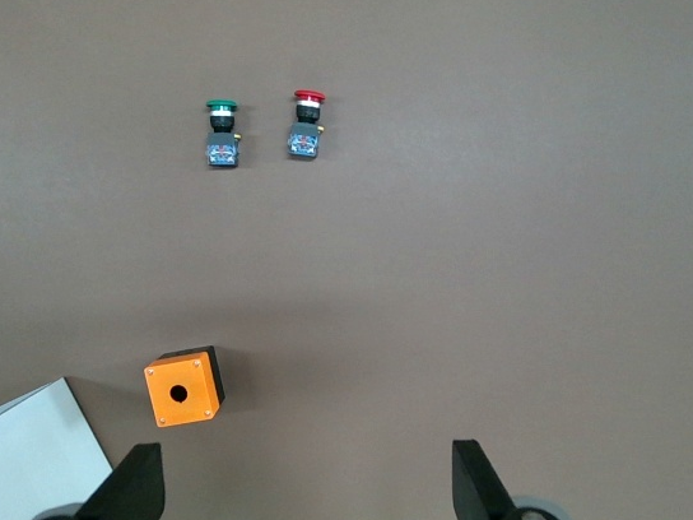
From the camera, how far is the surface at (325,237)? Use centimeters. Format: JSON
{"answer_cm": 64.1}

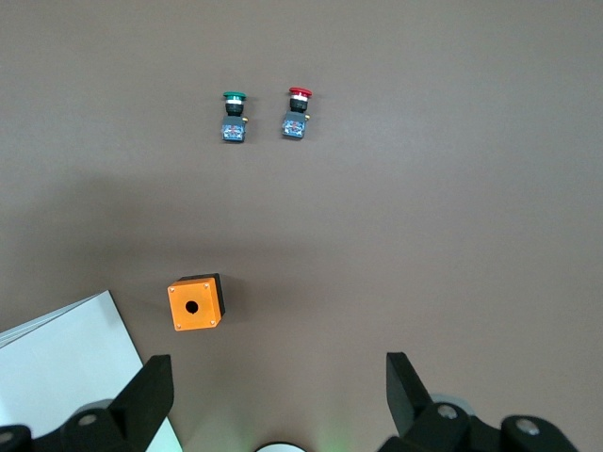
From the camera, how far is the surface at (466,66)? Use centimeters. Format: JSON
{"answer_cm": 59.7}

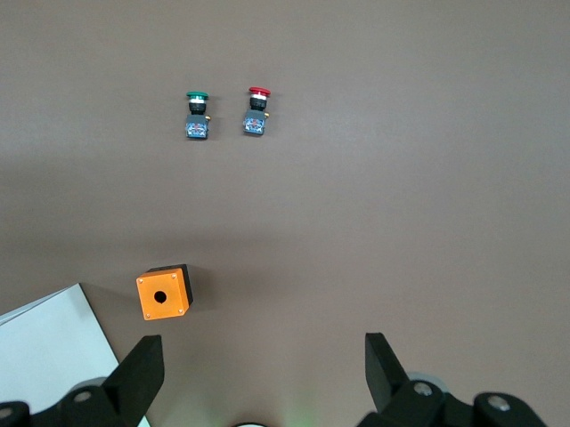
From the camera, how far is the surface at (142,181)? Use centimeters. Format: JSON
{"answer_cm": 63.6}

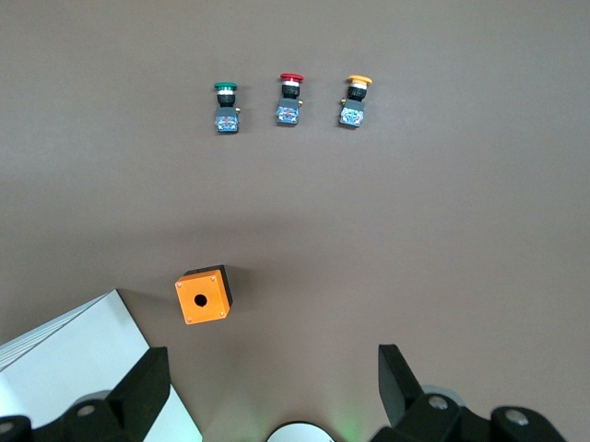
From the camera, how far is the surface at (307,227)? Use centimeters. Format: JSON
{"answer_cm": 63.9}

